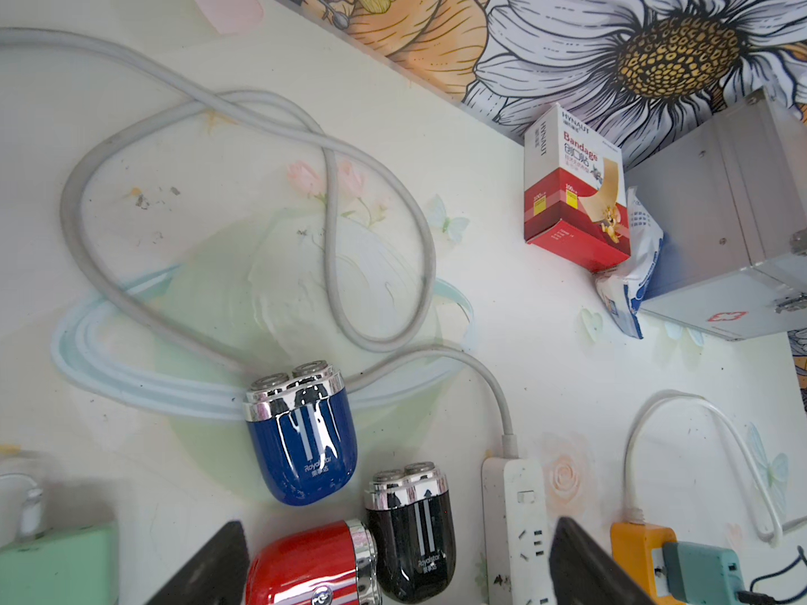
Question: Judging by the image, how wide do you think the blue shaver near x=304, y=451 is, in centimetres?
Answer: 5.4

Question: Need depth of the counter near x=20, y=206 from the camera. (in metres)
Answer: 0.201

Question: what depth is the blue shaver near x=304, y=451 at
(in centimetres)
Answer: 20.5

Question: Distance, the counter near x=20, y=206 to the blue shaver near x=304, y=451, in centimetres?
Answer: 19.3

